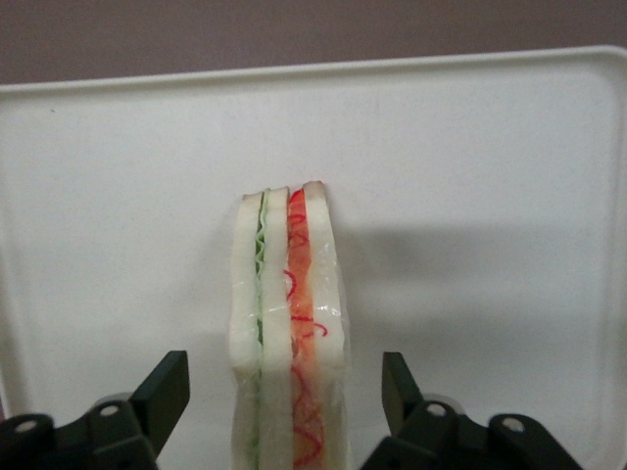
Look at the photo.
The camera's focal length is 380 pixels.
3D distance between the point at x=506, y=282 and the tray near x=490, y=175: 2.6 inches
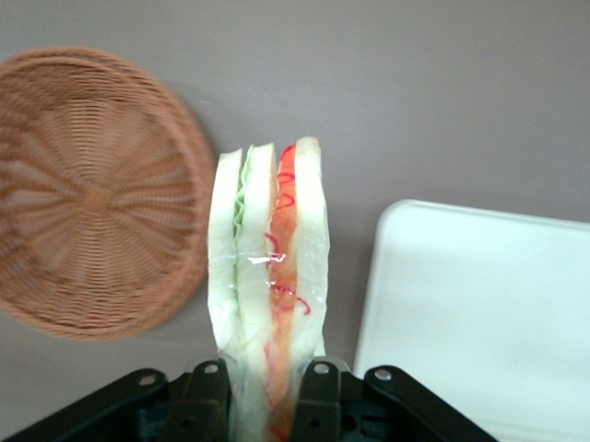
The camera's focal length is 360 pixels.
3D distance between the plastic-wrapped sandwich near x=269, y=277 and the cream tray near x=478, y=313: 14.1 inches
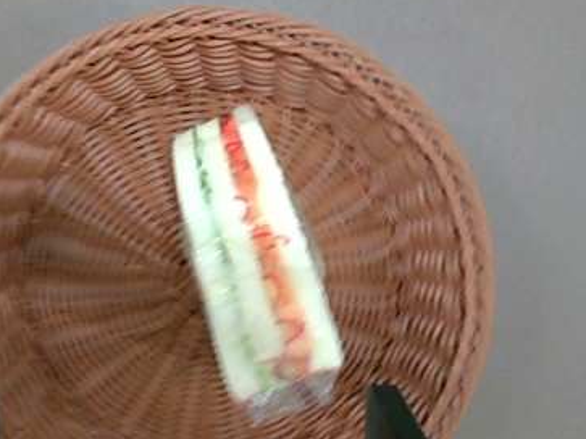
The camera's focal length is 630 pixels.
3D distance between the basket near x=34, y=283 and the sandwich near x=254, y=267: 6.1 inches
